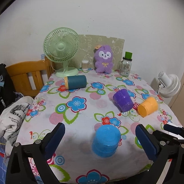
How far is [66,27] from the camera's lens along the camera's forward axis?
1.207 feet

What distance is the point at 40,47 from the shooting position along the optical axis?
560 millimetres

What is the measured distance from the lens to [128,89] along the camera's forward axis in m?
0.464

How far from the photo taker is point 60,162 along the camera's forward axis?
16.1 cm

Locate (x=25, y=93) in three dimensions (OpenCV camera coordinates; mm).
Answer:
(-710, 4, 735)

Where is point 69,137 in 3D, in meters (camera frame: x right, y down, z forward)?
(-0.071, 0.135, 0.227)

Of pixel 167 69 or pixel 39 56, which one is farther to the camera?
pixel 167 69

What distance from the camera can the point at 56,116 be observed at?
0.295 m

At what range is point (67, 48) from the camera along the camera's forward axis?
17.06 inches

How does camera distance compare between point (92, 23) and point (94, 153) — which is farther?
point (92, 23)

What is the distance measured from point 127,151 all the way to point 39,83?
0.832m

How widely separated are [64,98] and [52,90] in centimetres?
10.9

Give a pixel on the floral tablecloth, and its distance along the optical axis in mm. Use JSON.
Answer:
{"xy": [77, 124], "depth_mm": 271}

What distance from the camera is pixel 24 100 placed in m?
0.520

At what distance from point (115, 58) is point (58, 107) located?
59.3 cm

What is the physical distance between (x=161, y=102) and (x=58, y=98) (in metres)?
0.552

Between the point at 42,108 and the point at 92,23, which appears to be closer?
the point at 42,108

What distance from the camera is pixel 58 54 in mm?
434
